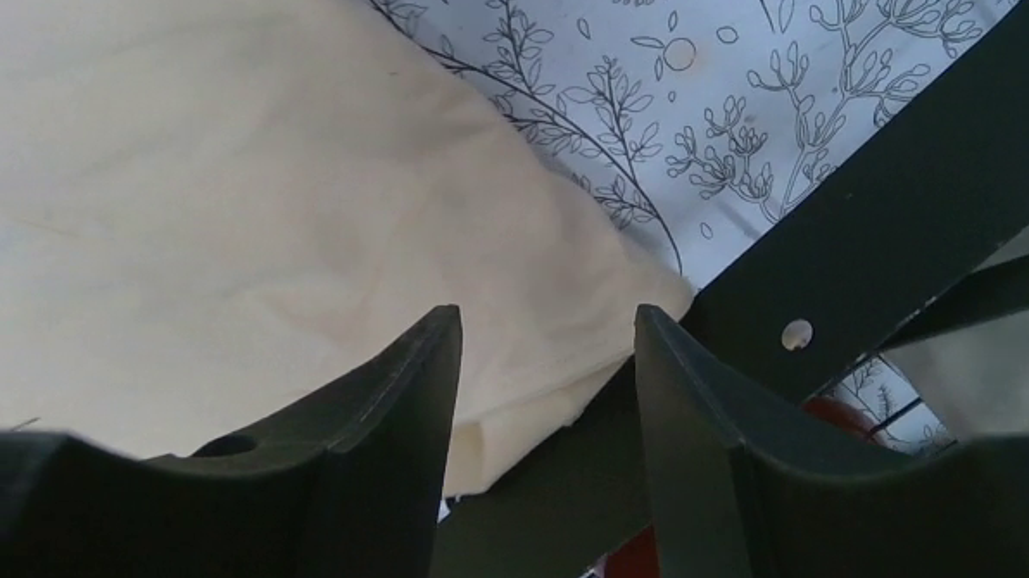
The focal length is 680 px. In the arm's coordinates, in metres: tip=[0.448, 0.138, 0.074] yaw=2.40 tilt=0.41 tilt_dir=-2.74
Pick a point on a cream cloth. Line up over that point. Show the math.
Cream cloth: at (247, 182)
Spot straight below the gripper: (515, 206)
Gap right in the image ≈ -0.072 m
Gap up in the image ≈ 0.013 m
Image right, in the arm's axes = (cos(yaw), sin(yaw)) = (cos(2.40), sin(2.40)) = (-0.737, 0.675)
Image up, in the arm's axes = (-sin(yaw), cos(yaw)) = (-0.675, -0.737)
Move = gap right · image right + gap up · image up = -0.072 · (-0.737, 0.675) + 0.013 · (-0.675, -0.737) = (0.044, -0.058) m
Goal = tip + move = (0.448, 0.138) + (0.044, -0.058) = (0.492, 0.080) m
Length of the move = √(0.044² + (-0.058)²) = 0.073 m
Lined up before the move (within 0.02 m)? 0.073 ≥ 0.02, so no
